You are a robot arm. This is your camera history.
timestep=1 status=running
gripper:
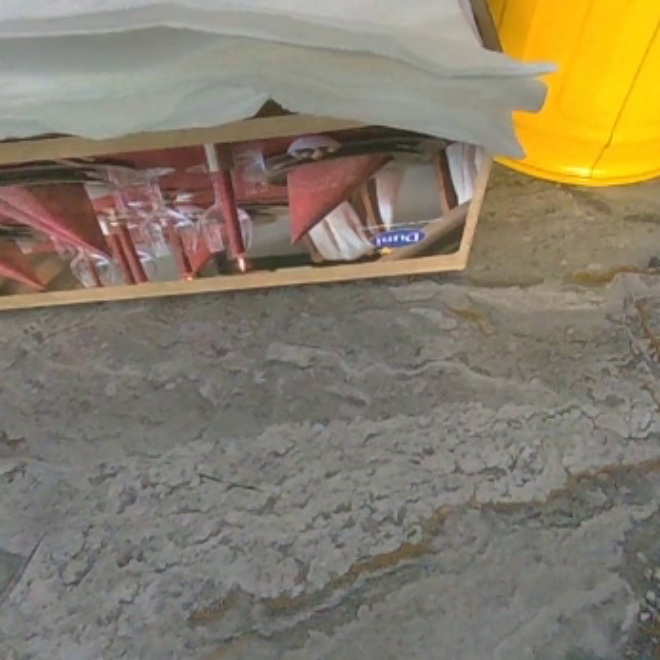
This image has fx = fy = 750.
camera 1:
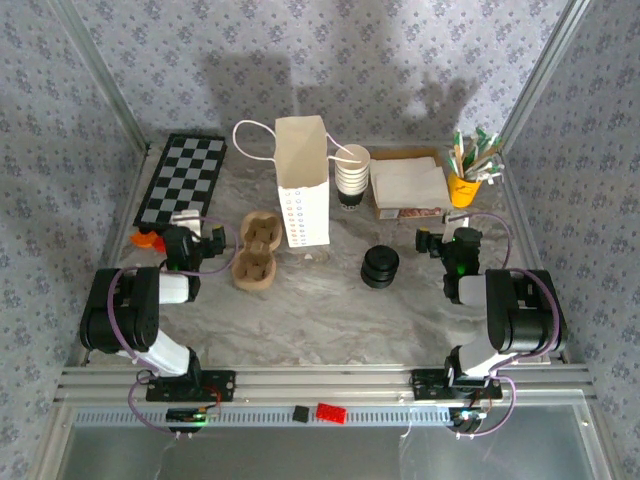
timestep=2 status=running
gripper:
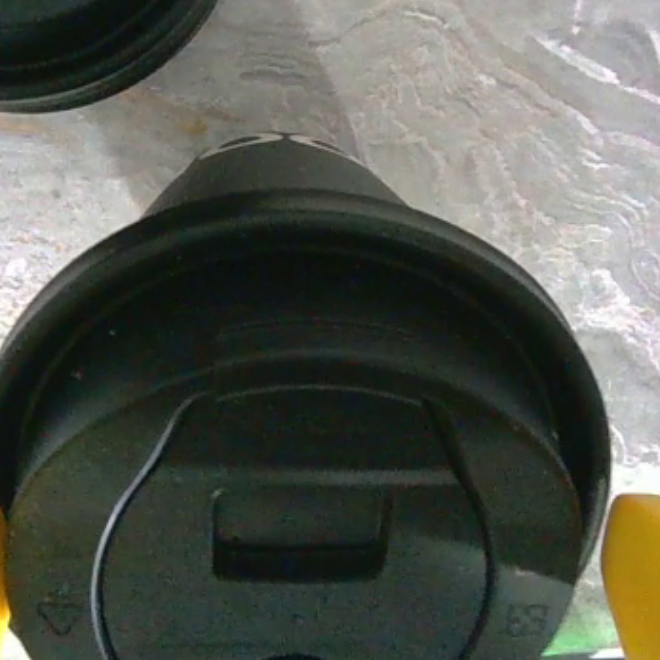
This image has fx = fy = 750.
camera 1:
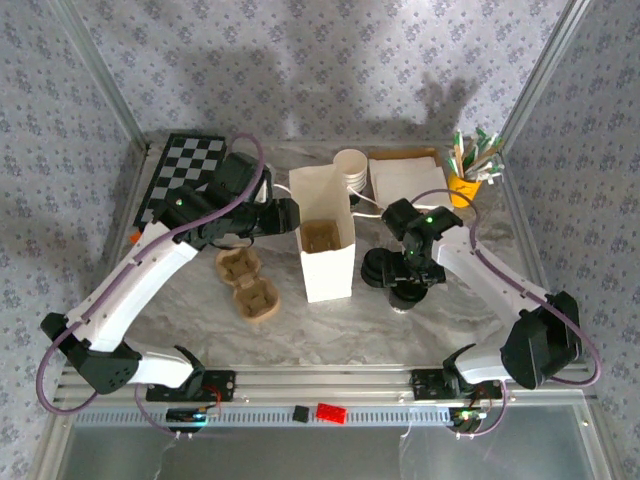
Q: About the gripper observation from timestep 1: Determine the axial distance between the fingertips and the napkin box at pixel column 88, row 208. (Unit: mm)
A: 73 millimeters
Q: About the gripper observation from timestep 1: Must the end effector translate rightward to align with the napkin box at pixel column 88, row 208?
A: no
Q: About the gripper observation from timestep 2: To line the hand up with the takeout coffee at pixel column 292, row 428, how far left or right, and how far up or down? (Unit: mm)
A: left: 2 millimeters; up: 24 millimeters
